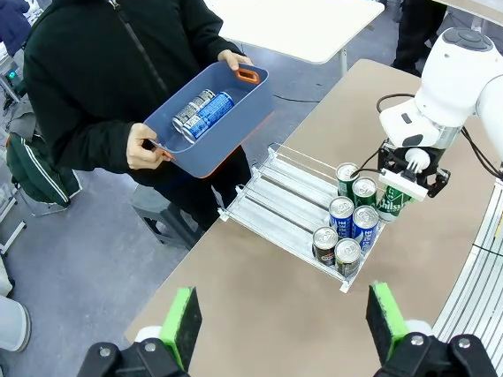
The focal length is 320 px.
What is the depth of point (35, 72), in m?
0.514
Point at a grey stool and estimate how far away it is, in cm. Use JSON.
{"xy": [152, 207], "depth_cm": 147.2}
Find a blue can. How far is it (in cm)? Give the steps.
Location: (209, 115)
Edges: (184, 136), (229, 96)
Apparent span = sqrt((229 - 184)**2 + (136 - 96)**2) = 60 px
True span ~ 13.9 cm
Depth = focal length * true span / apparent span = 320 * 13.9 / 60 = 74.1 cm
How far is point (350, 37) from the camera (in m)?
1.185
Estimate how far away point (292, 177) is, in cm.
86.0
